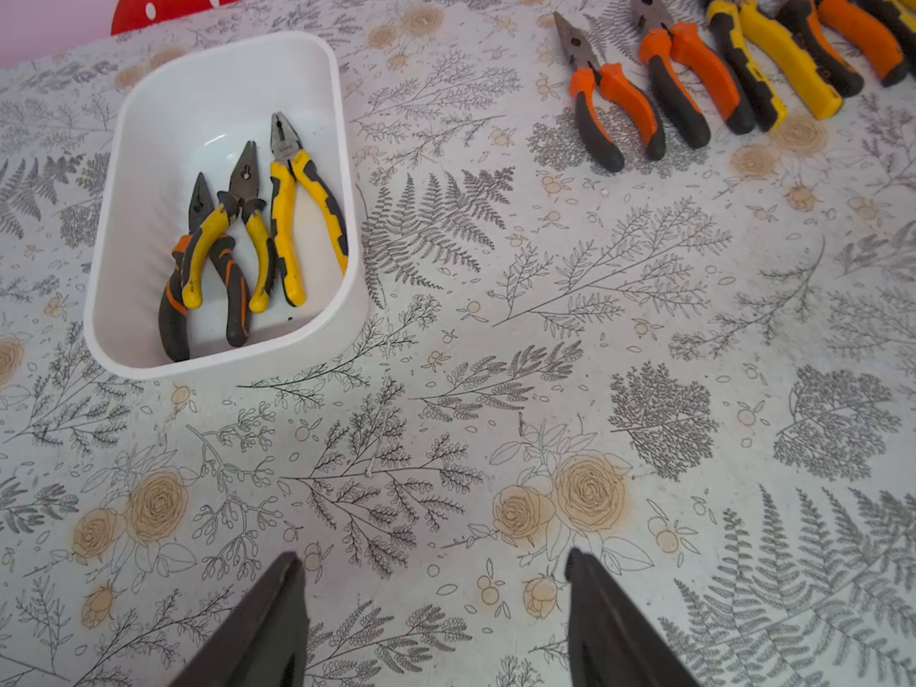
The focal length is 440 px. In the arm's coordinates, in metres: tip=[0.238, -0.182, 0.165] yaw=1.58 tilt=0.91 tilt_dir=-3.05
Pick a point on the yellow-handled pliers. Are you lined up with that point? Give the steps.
Yellow-handled pliers: at (295, 172)
Going straight down, the gripper lands at: (479, 550)
Offset right in the picture ≈ -0.128 m
Offset up in the picture ≈ 0.237 m
Picture right, in the arm's axes = (cos(yaw), sin(yaw)) = (cos(1.58), sin(1.58)) = (-0.009, 1.000)
Picture up, in the arm's axes = (-sin(yaw), cos(yaw)) = (-1.000, -0.009)
Move = offset right × picture right + offset up × picture up = -0.128 × (-0.009, 1.000) + 0.237 × (-1.000, -0.009) = (-0.236, -0.130) m
Goal = tip + move = (0.238, -0.182) + (-0.236, -0.130) = (0.002, -0.312) m
Length of the move = √((-0.236)² + (-0.130)²) = 0.269 m
Lined up (within 0.02 m)? 0.269 ≥ 0.02, so no
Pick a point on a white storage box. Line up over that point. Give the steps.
White storage box: at (204, 104)
Going straight down, the gripper lands at: (479, 550)
Offset right in the picture ≈ -0.198 m
Offset up in the picture ≈ 0.287 m
Picture right, in the arm's axes = (cos(yaw), sin(yaw)) = (cos(1.58), sin(1.58)) = (-0.009, 1.000)
Picture up, in the arm's axes = (-sin(yaw), cos(yaw)) = (-1.000, -0.009)
Move = offset right × picture right + offset up × picture up = -0.198 × (-0.009, 1.000) + 0.287 × (-1.000, -0.009) = (-0.285, -0.201) m
Goal = tip + move = (0.238, -0.182) + (-0.285, -0.201) = (-0.047, -0.383) m
Length of the move = √((-0.285)² + (-0.201)²) = 0.349 m
Lined up to begin with (within 0.02 m)? 0.349 ≥ 0.02, so no
